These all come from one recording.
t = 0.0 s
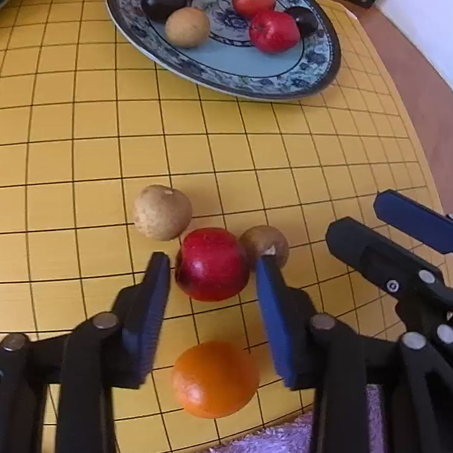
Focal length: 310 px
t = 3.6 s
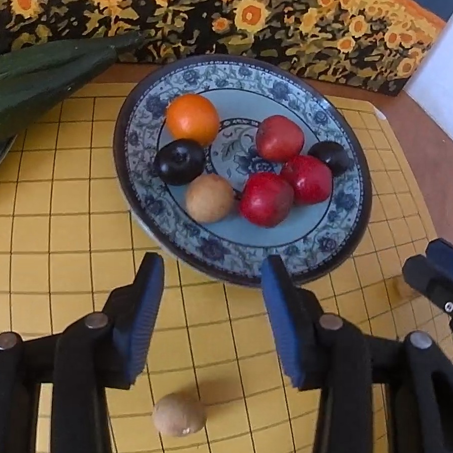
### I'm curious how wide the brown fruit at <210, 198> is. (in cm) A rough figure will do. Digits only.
3

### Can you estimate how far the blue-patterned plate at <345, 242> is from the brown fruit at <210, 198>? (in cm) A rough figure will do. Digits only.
9

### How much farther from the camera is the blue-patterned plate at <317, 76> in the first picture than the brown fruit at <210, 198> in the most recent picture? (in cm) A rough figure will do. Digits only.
4

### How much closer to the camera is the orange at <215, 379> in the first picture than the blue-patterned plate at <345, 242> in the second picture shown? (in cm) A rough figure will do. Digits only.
8

